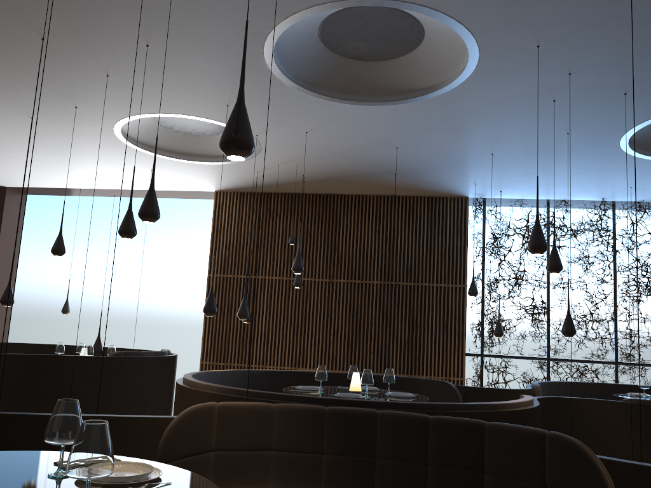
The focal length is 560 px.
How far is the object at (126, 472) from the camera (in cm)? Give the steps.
Opposite edges: (91, 481), (161, 471)
Real span ≈ 28.3 cm
Span in pixels = √((161 − 91)² + (481 − 471)²) = 71 px
Distance = focal length × real span ÷ span in pixels = 560 × 28.3 ÷ 71 = 223.2 cm
